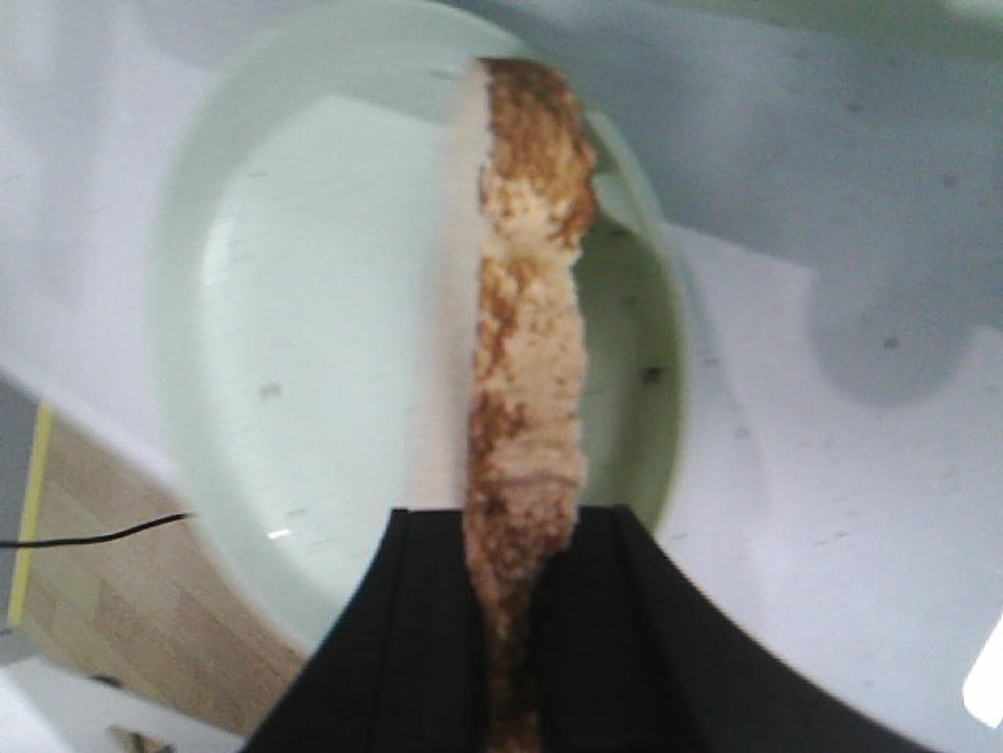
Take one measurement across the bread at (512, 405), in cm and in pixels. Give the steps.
True size ≈ 1.2 cm
Edges: (472, 405), (577, 407)
Size in pixels = √((577 - 472)² + (407 - 405)²) = 105 px
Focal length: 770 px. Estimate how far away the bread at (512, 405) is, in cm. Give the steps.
Depth = focal length × true size / size in pixels = 770 × 1.2 / 105 = 8.8 cm
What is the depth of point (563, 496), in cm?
9.3
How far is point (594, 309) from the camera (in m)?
0.190
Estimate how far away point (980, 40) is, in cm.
14.6
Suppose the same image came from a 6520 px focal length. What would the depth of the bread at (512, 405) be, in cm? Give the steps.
Depth = focal length × true size / size in pixels = 6520 × 1.2 / 105 = 74.5 cm
